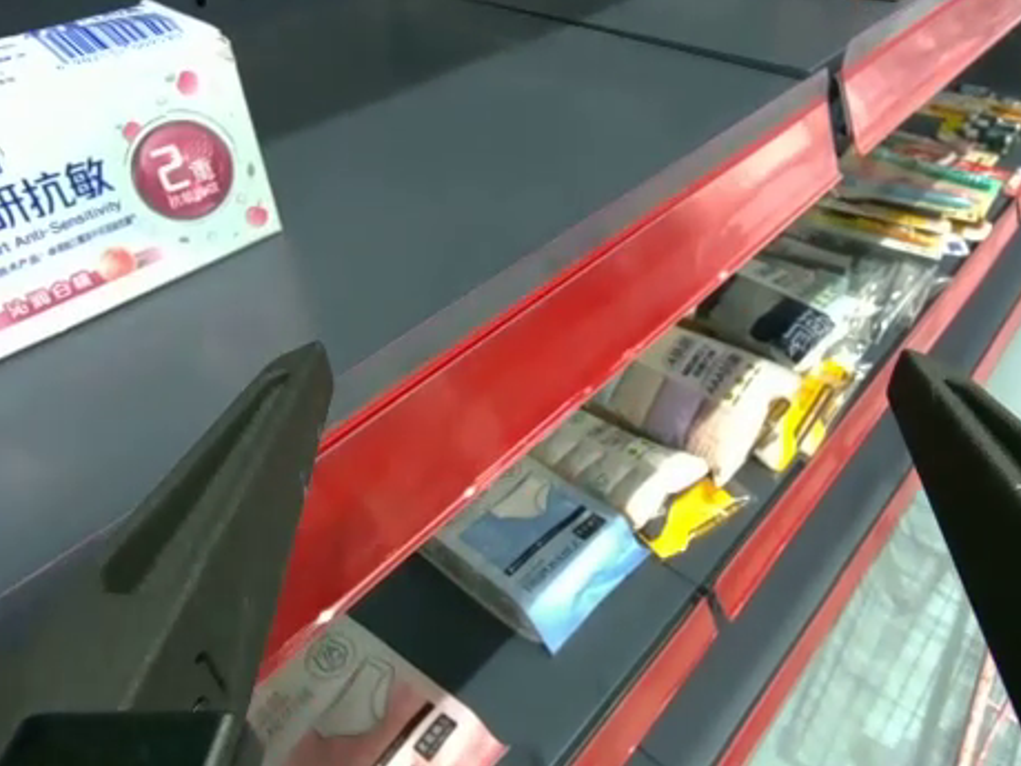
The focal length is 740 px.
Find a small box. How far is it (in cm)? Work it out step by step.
Location: (540, 549)
Endpoints: (483, 605), (587, 496)
Size in pixels = sqrt((587 - 483)^2 + (605 - 496)^2) = 151 px
Physical size: about 12.6 cm
Depth = focal length * physical size / size in pixels = 740 * 12.6 / 151 = 61.7 cm
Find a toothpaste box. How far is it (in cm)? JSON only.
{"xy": [61, 183], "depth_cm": 19.1}
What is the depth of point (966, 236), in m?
1.005
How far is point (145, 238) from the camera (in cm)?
21.2
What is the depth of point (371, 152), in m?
0.287
